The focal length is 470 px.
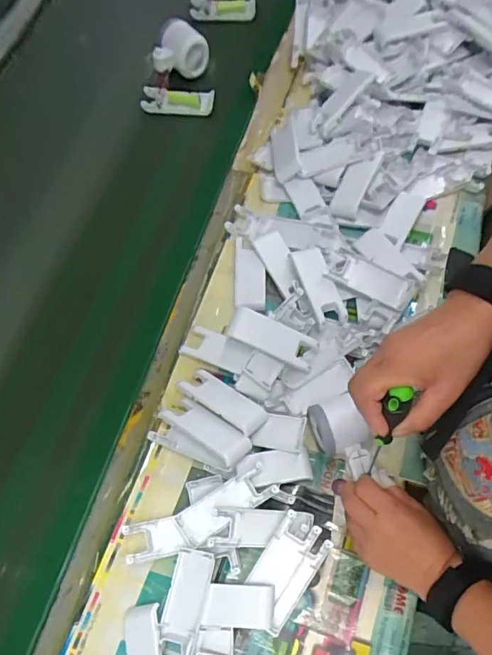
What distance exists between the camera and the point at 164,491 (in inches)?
19.61

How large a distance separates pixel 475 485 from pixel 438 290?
0.323 m

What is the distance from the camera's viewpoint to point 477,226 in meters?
0.657

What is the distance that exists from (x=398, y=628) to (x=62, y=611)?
1.107 ft

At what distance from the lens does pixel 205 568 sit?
43.3 cm

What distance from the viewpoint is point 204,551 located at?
17.55 inches

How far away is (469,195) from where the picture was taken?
2.164 ft

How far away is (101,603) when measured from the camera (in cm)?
44.4

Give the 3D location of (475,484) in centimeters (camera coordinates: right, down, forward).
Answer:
(17.8, 12.1, 32.8)

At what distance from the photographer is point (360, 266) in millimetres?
576

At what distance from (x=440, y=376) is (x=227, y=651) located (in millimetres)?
329

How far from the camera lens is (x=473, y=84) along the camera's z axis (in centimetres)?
73.2

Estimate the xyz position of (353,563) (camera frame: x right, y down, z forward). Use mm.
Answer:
(112, 245, 439)

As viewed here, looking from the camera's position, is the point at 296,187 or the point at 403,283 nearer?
the point at 403,283

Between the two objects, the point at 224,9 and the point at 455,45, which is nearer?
the point at 455,45

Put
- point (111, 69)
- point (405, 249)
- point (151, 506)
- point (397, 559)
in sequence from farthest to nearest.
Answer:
point (111, 69) > point (405, 249) > point (151, 506) > point (397, 559)

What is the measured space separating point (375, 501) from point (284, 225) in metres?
0.379

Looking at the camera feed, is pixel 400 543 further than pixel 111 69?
No

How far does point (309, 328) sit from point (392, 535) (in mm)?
260

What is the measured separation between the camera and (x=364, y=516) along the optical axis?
1.294 ft

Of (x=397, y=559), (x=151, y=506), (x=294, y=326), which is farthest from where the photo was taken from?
(x=294, y=326)

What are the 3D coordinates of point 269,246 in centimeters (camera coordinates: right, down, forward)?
(3.6, -9.2, 62.4)

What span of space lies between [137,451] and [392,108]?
57.1 cm
